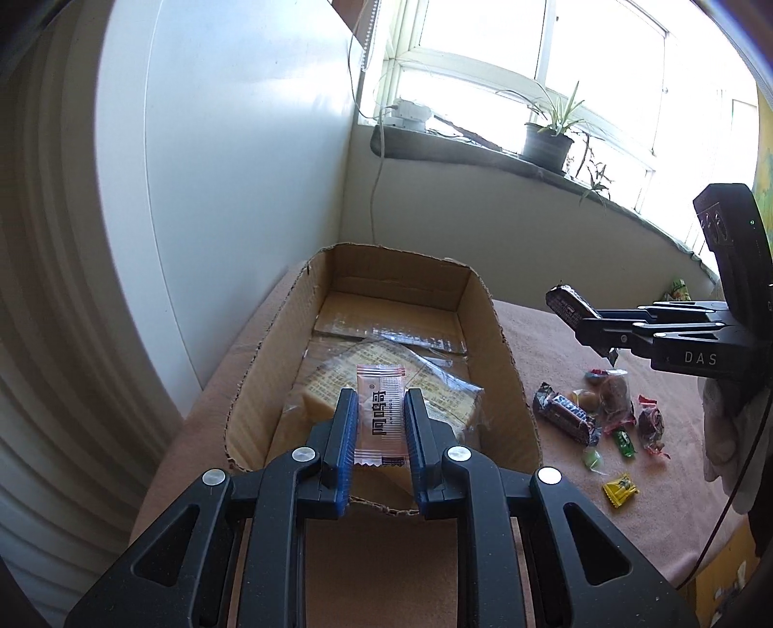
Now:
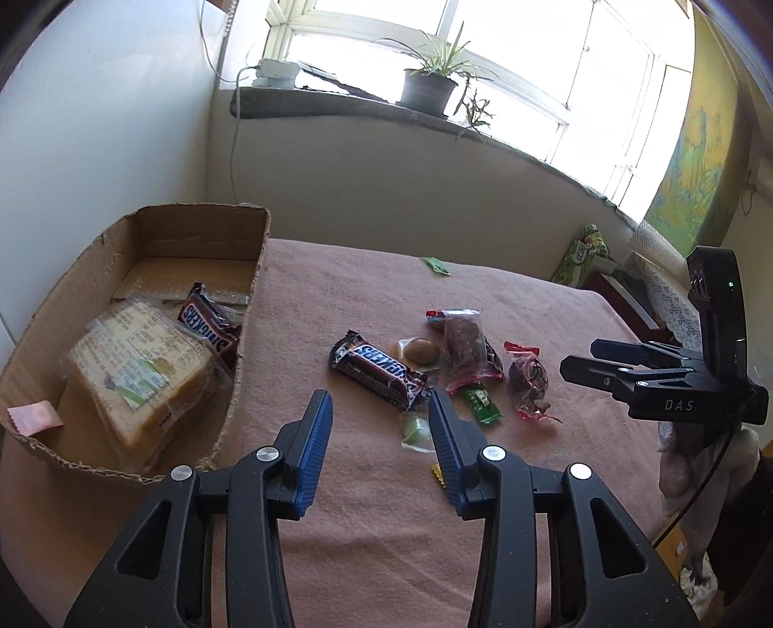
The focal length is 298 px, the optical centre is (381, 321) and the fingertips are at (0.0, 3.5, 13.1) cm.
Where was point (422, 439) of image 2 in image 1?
[600, 466]
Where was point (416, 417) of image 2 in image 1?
[595, 450]
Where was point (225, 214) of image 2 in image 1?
[429, 265]
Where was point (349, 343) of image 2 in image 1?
[545, 393]
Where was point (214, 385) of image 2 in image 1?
[474, 425]
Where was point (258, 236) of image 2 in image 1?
[459, 289]
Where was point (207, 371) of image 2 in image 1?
[476, 412]
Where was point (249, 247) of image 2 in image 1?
[448, 298]
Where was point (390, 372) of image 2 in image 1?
[579, 417]
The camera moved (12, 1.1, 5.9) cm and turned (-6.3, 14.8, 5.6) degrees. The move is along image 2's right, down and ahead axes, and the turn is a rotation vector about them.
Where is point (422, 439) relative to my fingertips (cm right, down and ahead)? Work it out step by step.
Match in image 1: (600, 466)
Lens distortion: too large to triangulate
Depth by eye ≈ 19.0 cm
Right of the camera ≈ 2.8 cm
Down from the camera ≈ 8.0 cm
Offset = (right, down, depth) - fingertips = (2.8, 8.0, 19.0) - (0.0, 3.5, 13.1) = (2.8, 4.5, 5.9) cm
If I closed now, would that point be between the fingertips? no
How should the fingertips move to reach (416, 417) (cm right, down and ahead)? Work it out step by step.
Match in image 1: (595, 450)
Lens distortion: too large to triangulate
Depth by eye ≈ 19.7 cm
Right of the camera ≈ 2.4 cm
Down from the camera ≈ 6.6 cm
Offset = (right, down, depth) - fingertips = (2.4, 6.6, 19.7) - (0.0, 3.5, 13.1) = (2.4, 3.1, 6.6) cm
If I closed now, would that point be between the fingertips? no
